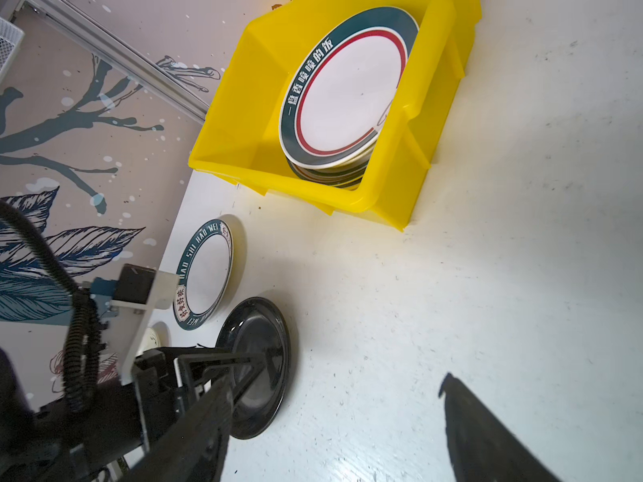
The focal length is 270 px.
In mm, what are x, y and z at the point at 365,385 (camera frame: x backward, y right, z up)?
(-258, 43, -129)

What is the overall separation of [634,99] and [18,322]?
3.013ft

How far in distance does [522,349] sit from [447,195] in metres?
0.135

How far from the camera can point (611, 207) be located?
0.578 feet

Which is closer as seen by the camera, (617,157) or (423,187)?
(617,157)

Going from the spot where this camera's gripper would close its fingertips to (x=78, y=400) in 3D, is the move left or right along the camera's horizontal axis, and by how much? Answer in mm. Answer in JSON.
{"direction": "left", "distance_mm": 172}

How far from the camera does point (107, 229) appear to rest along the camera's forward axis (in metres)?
0.638

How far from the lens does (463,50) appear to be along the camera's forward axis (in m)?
0.262

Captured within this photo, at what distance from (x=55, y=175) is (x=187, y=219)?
0.248 metres

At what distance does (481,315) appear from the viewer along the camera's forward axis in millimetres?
211

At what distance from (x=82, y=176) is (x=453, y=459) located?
0.773 m

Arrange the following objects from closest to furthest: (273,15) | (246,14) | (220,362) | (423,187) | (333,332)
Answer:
(220,362) < (423,187) < (333,332) < (273,15) < (246,14)

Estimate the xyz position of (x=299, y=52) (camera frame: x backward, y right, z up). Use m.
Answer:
(-0.437, -0.034, 0.286)

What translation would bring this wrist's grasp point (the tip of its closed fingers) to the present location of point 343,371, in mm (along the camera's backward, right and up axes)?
(-182, 18, -75)

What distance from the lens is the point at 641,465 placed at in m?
0.142

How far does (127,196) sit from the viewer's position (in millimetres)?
658

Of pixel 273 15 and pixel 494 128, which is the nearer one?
pixel 494 128

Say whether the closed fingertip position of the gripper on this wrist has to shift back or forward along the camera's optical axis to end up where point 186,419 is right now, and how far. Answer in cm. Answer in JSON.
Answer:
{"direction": "back", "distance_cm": 2.0}

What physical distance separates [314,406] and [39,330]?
0.618m

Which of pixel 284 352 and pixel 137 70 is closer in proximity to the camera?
pixel 284 352

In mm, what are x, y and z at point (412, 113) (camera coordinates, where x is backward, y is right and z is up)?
(-199, 69, 90)

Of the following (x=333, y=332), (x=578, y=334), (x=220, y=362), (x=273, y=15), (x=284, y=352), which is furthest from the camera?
(x=273, y=15)

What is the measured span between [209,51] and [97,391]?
0.581m

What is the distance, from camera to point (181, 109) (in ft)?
2.363

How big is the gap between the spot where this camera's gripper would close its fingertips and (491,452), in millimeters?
48

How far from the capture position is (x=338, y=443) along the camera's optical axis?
0.260 meters

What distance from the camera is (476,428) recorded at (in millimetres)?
70
